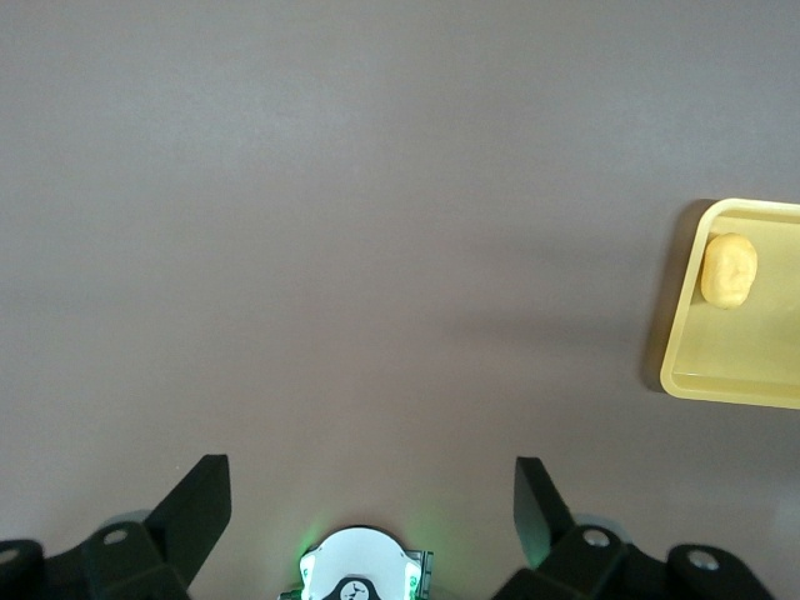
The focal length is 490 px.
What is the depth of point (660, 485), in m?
0.69
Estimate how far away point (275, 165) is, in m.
0.60
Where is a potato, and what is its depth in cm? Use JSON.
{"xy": [730, 269], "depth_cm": 59.2}
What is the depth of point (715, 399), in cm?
63.4
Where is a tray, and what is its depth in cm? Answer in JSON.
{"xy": [683, 361], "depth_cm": 63.9}
